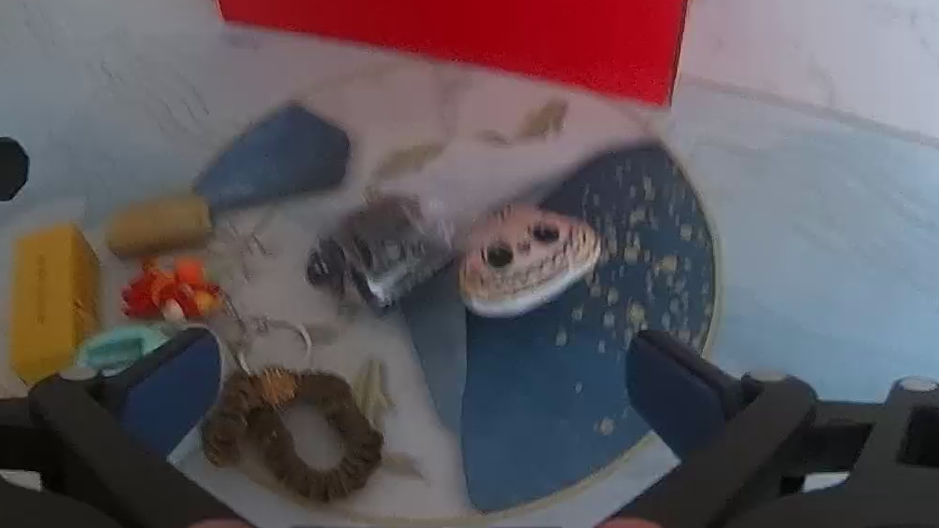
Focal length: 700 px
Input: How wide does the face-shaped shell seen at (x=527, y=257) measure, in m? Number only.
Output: 0.054
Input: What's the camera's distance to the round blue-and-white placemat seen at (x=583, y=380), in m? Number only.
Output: 0.246
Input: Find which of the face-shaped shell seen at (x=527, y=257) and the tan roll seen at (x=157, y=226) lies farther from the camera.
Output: tan roll
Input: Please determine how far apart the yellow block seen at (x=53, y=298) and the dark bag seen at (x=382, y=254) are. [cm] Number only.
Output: 13.8
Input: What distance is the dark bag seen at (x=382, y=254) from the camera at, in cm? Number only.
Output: 25.2
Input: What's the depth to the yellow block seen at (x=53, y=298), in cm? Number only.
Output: 25.2
